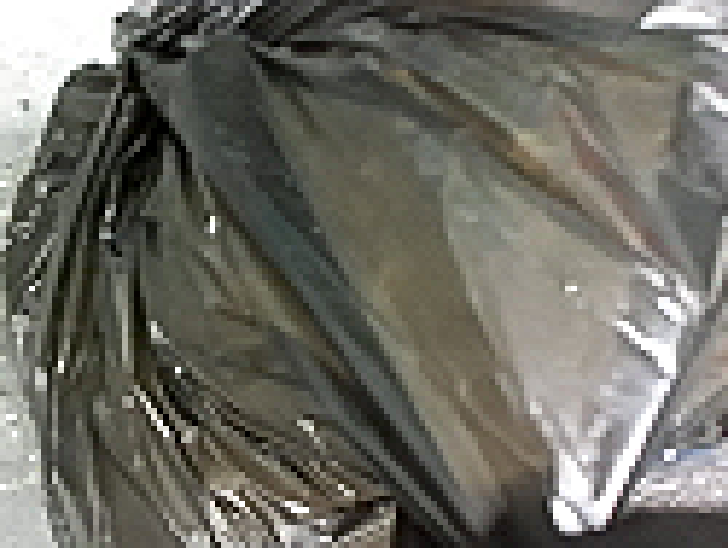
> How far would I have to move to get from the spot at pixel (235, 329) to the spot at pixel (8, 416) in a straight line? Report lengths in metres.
The distance is about 0.164m.
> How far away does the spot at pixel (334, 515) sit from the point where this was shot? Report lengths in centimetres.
Close to 13.2cm.
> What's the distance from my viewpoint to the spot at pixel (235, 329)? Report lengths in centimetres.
Depth: 12.7cm.
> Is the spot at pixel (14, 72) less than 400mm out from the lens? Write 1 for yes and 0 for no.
1
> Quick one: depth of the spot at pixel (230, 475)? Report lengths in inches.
Roughly 5.3in.
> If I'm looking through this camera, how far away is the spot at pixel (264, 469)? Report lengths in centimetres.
Depth: 13.2cm.
